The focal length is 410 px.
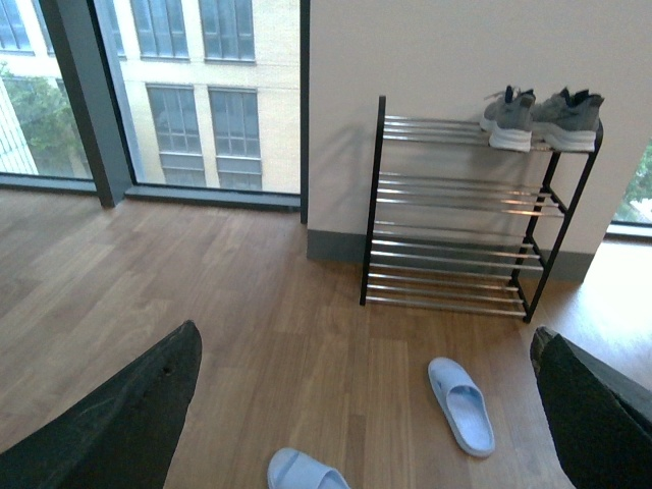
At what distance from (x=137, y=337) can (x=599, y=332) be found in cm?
122.3

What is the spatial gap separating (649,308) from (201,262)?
1.360 metres

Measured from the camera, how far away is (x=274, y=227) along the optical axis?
5.008 feet

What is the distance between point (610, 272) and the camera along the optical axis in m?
1.308

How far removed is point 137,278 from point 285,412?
68.0 centimetres

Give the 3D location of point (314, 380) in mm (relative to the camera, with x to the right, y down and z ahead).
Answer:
(-27, 300, 931)

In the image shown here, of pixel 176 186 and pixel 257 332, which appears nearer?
pixel 257 332

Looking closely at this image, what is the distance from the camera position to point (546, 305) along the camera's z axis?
1.173 meters

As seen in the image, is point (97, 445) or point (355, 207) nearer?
point (97, 445)

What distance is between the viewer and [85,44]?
1.448m

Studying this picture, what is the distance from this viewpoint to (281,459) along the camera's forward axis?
0.751 m

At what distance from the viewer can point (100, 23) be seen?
146.4 centimetres

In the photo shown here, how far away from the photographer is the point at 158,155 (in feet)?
5.936

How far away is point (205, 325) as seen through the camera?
1.079 metres

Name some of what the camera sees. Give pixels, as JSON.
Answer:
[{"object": "shoe rack", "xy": [458, 214]}]

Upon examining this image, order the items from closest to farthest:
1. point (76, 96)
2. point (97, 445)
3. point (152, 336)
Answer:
point (97, 445), point (152, 336), point (76, 96)

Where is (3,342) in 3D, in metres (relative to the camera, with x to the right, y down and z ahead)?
(-0.819, 0.237, 1.023)

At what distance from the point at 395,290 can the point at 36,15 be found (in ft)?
5.613
